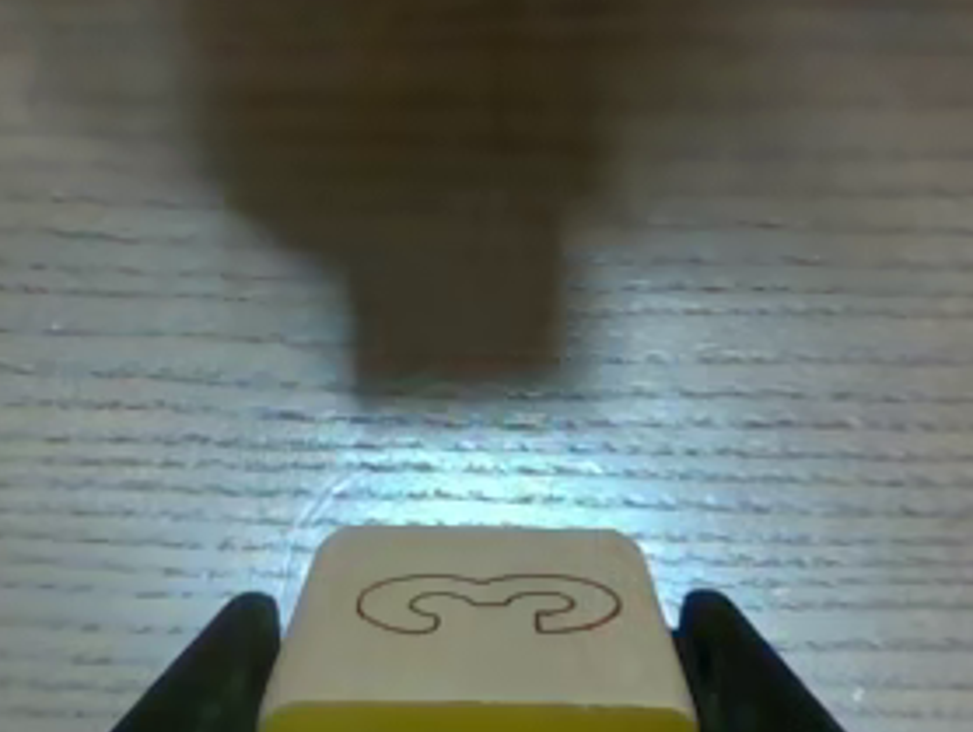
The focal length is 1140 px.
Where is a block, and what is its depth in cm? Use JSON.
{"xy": [474, 709], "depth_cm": 7.2}
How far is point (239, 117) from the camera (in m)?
0.124
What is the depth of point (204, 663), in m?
0.080
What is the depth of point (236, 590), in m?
0.141
